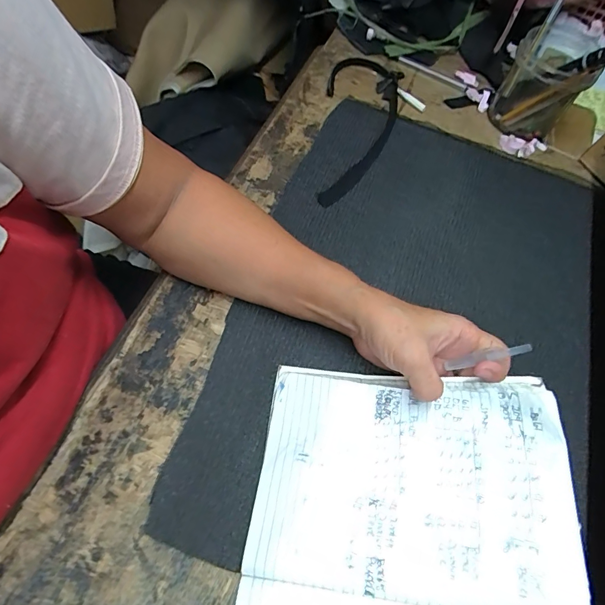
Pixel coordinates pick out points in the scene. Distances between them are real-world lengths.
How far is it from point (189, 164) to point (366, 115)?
252 mm

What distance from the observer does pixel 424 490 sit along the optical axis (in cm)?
25.8

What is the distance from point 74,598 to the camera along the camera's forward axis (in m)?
0.241

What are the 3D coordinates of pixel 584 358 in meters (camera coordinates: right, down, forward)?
(0.253, 0.051, 0.346)

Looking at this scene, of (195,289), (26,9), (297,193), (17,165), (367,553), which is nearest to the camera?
(26,9)

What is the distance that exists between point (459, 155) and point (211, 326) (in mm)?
350

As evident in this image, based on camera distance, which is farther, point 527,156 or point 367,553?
point 527,156

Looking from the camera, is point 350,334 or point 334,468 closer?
point 334,468

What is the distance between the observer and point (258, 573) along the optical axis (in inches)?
9.62

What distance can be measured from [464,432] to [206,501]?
0.611 feet

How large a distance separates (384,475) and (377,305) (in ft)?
0.388

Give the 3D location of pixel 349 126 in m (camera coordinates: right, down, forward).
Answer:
(0.056, -0.209, 0.456)

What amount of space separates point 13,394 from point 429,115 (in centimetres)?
52.4

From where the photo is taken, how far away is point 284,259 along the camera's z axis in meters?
0.303

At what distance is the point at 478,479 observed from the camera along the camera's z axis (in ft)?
0.836

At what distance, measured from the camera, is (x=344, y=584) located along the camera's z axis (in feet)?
0.768

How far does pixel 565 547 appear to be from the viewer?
0.224 m

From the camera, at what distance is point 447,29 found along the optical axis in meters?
0.561

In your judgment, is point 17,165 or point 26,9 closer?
point 26,9

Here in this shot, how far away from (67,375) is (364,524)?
0.766ft

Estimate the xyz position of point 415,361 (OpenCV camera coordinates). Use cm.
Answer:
(7.5, 3.9, 25.6)

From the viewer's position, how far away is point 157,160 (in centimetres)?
29.3

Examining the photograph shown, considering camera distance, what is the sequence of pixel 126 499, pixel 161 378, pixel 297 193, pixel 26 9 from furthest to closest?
1. pixel 297 193
2. pixel 161 378
3. pixel 126 499
4. pixel 26 9
